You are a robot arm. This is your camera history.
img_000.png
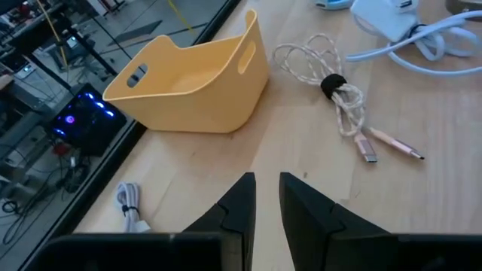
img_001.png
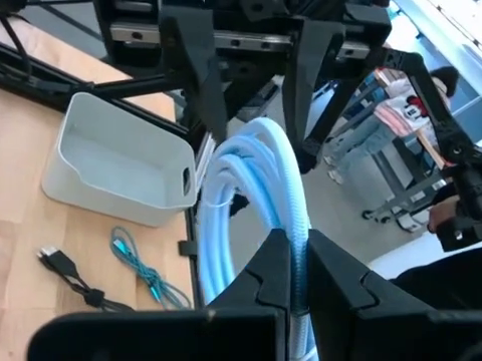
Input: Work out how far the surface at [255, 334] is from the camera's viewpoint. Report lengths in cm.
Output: Roughly 3.5 cm from the viewpoint.
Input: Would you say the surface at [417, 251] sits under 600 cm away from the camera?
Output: yes
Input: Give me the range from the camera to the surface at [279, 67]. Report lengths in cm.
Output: Roughly 23.6 cm.
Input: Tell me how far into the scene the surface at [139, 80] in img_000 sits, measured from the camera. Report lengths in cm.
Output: Roughly 37.4 cm from the viewpoint.
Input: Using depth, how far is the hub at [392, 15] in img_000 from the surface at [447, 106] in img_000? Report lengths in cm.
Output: roughly 10.4 cm
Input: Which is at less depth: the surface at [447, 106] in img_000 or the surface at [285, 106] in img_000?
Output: It looks like the surface at [447, 106] in img_000 is nearer.
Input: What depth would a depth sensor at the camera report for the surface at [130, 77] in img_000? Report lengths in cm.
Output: I'd say 36.6 cm.
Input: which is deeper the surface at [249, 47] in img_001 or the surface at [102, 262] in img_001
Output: The surface at [102, 262] in img_001 is further.
